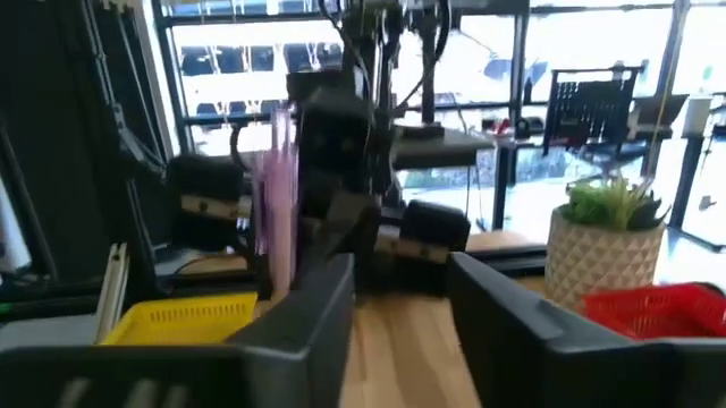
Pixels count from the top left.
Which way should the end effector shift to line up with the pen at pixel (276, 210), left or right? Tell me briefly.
Relative to my fingers, the pen at pixel (276, 210) is on my left.
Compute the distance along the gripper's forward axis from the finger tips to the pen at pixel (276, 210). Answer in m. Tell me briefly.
The approach-axis offset between the TCP and the pen at pixel (276, 210) is 0.096 m.
